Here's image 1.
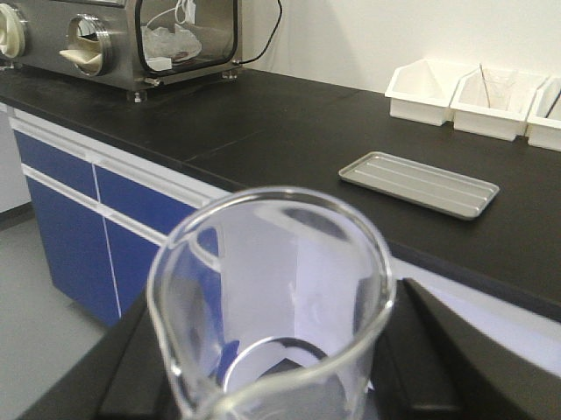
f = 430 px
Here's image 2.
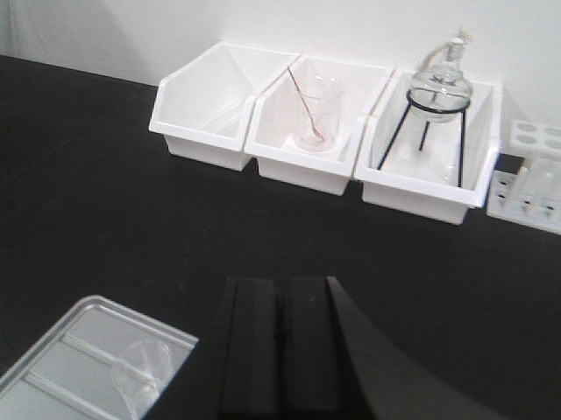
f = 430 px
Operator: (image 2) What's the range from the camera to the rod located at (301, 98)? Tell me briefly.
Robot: 26.4 inches, roughly.
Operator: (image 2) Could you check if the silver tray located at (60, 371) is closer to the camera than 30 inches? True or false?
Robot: true
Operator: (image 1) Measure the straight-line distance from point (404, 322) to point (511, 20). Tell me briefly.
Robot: Just about 48.1 inches.
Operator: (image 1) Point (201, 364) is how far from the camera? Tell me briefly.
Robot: I'd say 4.0 inches.
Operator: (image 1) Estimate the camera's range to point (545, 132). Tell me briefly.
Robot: Point (545, 132) sits about 36.6 inches away.
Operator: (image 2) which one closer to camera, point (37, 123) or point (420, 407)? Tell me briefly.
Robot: Point (420, 407) is closer.
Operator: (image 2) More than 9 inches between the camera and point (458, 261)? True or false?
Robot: true
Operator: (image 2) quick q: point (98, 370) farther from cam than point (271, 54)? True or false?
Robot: false
